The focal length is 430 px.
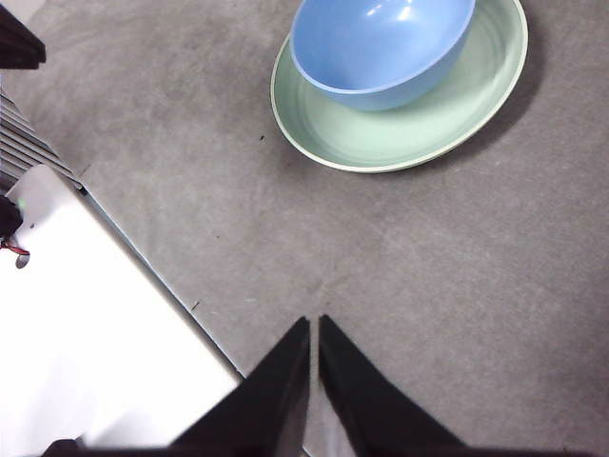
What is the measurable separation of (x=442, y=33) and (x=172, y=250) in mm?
287

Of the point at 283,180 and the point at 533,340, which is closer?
the point at 533,340

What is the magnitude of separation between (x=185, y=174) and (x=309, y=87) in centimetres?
14.2

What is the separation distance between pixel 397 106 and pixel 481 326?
16.4cm

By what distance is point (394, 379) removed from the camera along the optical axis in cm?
27.8

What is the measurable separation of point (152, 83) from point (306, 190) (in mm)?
243

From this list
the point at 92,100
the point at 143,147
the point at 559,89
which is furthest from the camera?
the point at 92,100

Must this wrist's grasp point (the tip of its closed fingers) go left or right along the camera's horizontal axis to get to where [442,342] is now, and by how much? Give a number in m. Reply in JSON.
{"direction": "right", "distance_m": 0.082}

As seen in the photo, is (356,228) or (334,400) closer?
(334,400)

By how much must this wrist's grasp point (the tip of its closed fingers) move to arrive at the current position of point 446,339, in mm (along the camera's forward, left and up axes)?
(151, -85, -42)

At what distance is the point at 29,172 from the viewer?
0.485 m

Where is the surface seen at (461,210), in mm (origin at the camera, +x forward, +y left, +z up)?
(299, -104, 11)

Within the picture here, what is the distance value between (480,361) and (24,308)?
0.410 m

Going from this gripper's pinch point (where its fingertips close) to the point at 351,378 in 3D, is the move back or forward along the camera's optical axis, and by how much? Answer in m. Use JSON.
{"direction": "back", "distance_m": 0.037}

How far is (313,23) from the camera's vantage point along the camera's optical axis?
1.146 feet

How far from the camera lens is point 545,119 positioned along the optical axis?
0.986 ft

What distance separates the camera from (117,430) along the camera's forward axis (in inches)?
13.08

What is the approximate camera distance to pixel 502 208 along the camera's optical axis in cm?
28.9

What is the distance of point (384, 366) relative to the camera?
0.282 metres

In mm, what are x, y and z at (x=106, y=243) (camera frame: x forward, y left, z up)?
(406, 194, -15)

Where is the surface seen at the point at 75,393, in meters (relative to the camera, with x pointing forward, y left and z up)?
(0.359, 0.197, -0.139)

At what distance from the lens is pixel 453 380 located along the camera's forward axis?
0.265 metres

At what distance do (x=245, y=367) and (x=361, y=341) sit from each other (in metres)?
0.090

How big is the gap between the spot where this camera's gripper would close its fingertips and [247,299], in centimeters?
22.1

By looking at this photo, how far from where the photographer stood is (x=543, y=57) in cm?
31.7

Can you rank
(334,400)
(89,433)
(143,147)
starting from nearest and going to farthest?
1. (334,400)
2. (89,433)
3. (143,147)

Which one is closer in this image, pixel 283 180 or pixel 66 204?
pixel 283 180
